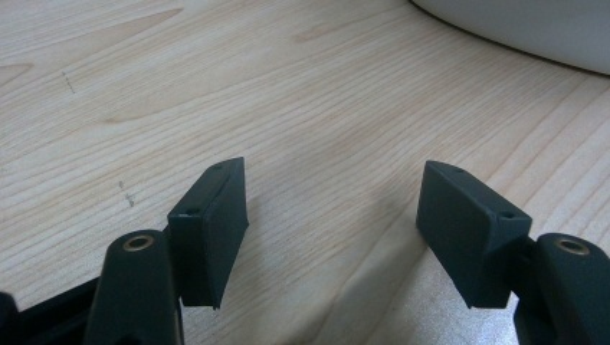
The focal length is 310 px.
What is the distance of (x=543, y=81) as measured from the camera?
5.71 inches

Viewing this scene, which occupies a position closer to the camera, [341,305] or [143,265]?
[143,265]

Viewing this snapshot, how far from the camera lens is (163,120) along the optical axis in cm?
12.7

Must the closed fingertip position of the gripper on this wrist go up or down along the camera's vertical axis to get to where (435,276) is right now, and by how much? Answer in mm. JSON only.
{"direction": "down", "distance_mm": 26}

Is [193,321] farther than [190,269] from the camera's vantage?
Yes

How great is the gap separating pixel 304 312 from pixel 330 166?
0.053m

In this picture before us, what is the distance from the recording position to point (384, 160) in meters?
0.122

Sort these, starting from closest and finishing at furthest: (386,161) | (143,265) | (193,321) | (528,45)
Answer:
(143,265) → (193,321) → (386,161) → (528,45)

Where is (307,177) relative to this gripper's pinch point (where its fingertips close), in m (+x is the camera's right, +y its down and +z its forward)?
(-0.009, -0.006, 0.004)

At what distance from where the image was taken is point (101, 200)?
110mm

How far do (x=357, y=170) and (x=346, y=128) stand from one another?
2.0 cm

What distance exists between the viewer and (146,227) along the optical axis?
10.6 centimetres

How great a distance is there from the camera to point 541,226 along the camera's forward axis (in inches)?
4.39

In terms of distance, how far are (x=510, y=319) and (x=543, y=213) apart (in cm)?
4.4

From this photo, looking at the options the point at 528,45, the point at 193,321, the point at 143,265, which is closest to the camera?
the point at 143,265

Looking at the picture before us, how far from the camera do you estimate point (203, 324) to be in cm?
9.3

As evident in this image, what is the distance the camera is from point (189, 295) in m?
0.069

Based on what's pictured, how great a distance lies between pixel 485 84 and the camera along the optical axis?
143 mm

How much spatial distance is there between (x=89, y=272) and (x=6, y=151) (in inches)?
2.49

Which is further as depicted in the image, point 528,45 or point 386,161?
point 528,45

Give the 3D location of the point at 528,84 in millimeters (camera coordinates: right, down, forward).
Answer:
(104, -41, 144)

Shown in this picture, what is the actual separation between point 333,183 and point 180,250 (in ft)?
0.210

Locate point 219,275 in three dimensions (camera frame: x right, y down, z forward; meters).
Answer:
(-0.020, 0.024, 0.072)

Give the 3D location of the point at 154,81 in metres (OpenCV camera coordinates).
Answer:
(-0.066, -0.041, 0.137)

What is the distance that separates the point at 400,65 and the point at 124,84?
0.410 ft

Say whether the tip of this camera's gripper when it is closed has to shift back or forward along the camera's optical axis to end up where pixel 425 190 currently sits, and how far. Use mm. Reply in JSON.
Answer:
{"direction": "back", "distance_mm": 23}

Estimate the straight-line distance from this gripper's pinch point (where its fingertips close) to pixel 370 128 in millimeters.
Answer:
35
